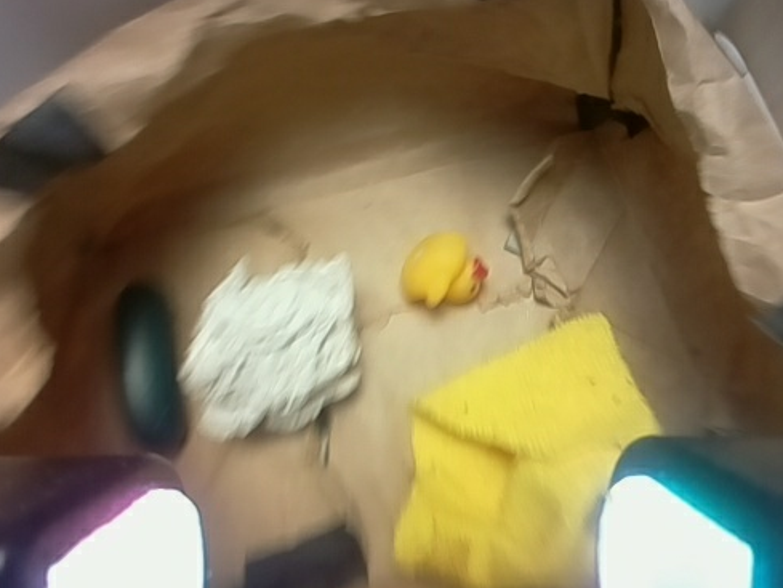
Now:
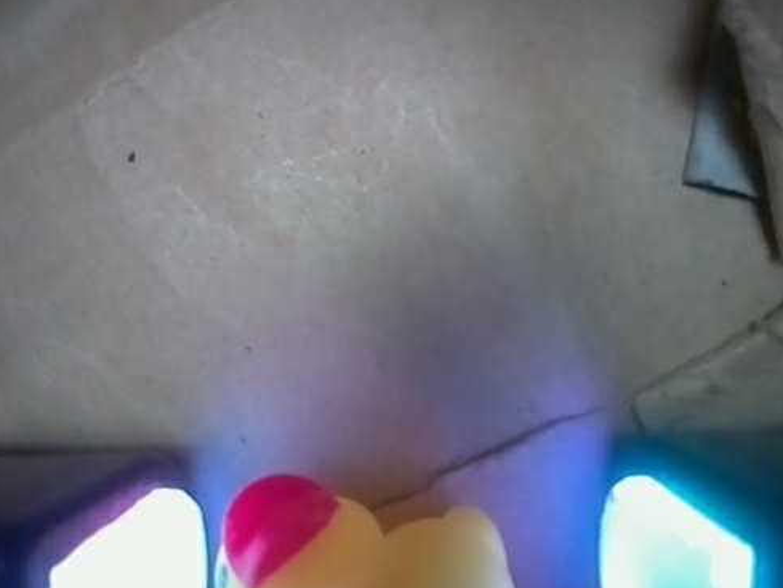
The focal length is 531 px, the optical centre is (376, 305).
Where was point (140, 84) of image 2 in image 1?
[373, 191]
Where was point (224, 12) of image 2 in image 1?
[399, 180]
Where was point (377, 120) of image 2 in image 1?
[429, 214]
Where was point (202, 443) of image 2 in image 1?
[362, 281]
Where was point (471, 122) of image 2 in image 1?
[452, 220]
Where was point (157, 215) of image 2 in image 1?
[368, 223]
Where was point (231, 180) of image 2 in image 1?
[389, 219]
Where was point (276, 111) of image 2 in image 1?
[405, 206]
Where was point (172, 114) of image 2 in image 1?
[379, 200]
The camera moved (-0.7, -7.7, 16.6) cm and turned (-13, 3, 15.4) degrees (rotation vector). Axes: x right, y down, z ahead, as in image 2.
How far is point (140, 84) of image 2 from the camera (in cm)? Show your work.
Match in image 1: (373, 191)
Lens distortion: small
Without the rotation = (373, 191) rotated by (13, -3, -15.4) degrees = (294, 66)
Shift in x = 294 - 140 = 154 px
Pixels from centre = 294 - 376 = -82 px
Depth = (focal length * move right - pixels from centre * move ahead) / shift = (531 * (-0.7) - (-82) * 16.6) / 154 = (-371.7 - (-1361.2)) / 154 = 989.5 / 154 = 6.4 cm
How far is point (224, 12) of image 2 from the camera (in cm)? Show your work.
Match in image 1: (399, 180)
Lens distortion: too large to triangulate
Depth ≈ 6.0 cm
